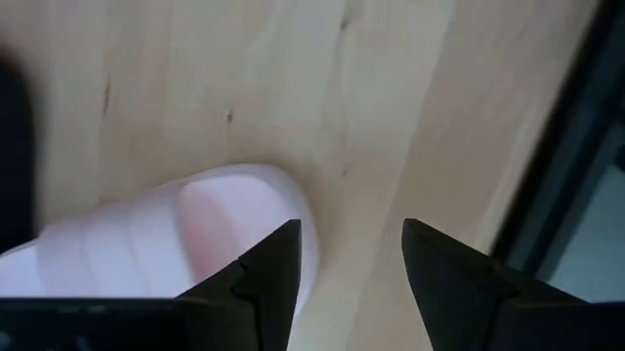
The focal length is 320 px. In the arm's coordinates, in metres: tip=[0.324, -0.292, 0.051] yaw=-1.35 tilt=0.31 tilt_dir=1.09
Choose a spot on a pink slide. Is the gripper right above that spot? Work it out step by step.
Pink slide: at (138, 250)
Going straight down, the gripper lands at: (362, 198)
Gap right in the picture ≈ -0.096 m
Gap up in the picture ≈ -0.018 m
Picture right, in the arm's axes = (cos(yaw), sin(yaw)) = (cos(-1.35), sin(-1.35)) = (0.219, -0.976)
Picture up, in the arm's axes = (-sin(yaw), cos(yaw)) = (0.976, 0.219)
Move = gap right × picture right + gap up × picture up = -0.096 × (0.219, -0.976) + (-0.018) × (0.976, 0.219) = (-0.039, 0.090) m
New position = tip + move = (0.324, -0.292) + (-0.039, 0.090) = (0.285, -0.202) m
Length of the move = √((-0.039)² + 0.090²) = 0.098 m
Lined up (within 0.02 m)? 0.098 ≥ 0.02, so no
